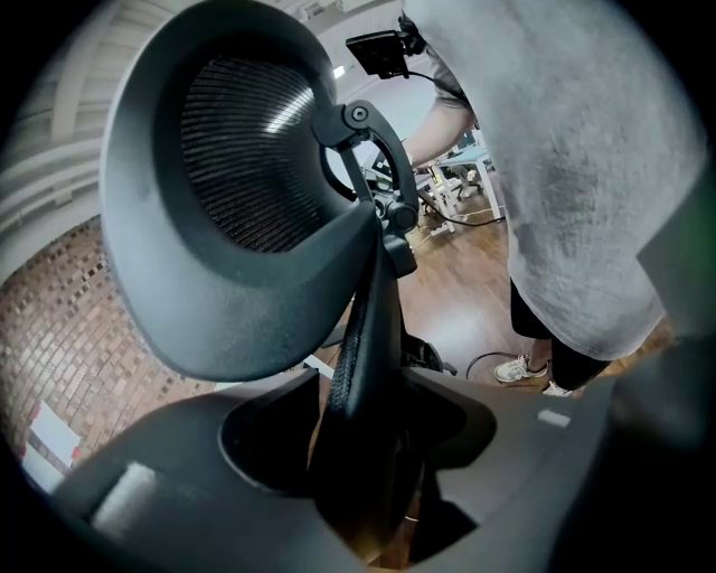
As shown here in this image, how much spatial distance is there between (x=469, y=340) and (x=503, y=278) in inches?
22.18

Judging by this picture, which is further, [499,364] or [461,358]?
[461,358]

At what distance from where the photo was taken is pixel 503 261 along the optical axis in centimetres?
109.4

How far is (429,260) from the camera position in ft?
5.630

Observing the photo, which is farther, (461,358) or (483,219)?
(483,219)

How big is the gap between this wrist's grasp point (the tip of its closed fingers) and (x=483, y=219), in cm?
221.2

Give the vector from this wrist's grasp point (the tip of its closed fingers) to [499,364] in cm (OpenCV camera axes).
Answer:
(74.9, 36.7, 58.3)

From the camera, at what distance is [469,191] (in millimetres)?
2217

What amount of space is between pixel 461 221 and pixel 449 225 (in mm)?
252

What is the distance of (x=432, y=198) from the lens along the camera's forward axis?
8.117 ft

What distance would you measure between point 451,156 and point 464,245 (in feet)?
3.862

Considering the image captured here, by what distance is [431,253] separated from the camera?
1774 millimetres

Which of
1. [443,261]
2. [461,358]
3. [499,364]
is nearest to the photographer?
[499,364]

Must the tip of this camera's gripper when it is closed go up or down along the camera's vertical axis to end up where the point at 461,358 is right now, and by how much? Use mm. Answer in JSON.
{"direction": "down", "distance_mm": 378}

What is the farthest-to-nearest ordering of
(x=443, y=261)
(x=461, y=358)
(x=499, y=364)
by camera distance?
1. (x=443, y=261)
2. (x=461, y=358)
3. (x=499, y=364)

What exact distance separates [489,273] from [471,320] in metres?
0.450

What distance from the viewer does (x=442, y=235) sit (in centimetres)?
189.1

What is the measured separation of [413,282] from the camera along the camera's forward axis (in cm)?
162.0

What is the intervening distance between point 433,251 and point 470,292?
78.7cm

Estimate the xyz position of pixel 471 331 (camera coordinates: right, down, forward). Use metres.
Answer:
(0.722, 0.294, 0.928)

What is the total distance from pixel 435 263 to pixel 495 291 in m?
0.694

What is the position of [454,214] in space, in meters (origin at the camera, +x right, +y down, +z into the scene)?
(1.349, -0.980, 2.043)

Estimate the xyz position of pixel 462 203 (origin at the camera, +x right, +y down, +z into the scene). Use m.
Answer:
(1.584, -1.233, 2.149)

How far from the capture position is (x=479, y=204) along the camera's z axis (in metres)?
1.861

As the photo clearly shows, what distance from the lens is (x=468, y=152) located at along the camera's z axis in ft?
4.448
